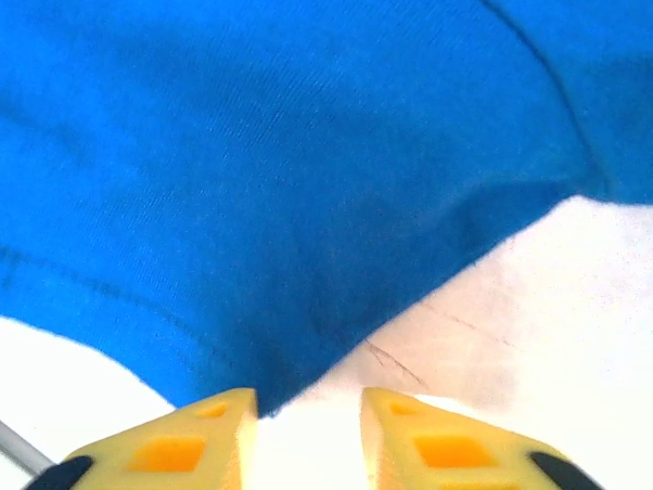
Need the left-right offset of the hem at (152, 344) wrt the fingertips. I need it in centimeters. Left 3.9 cm
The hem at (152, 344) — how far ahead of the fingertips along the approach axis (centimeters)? 1.7 cm
